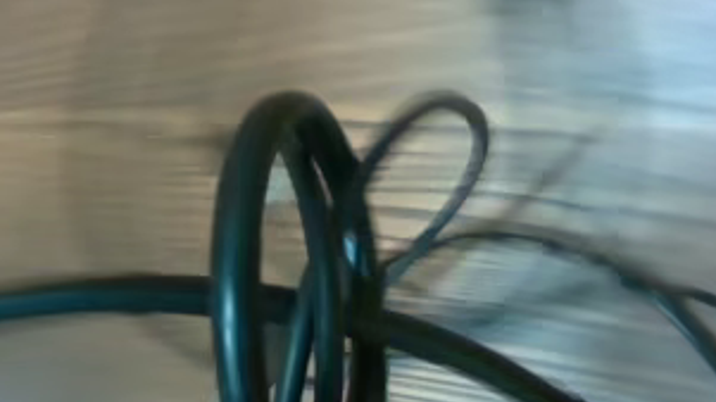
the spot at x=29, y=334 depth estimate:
36.0cm
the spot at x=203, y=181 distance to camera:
31.5cm
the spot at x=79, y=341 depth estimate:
34.8cm
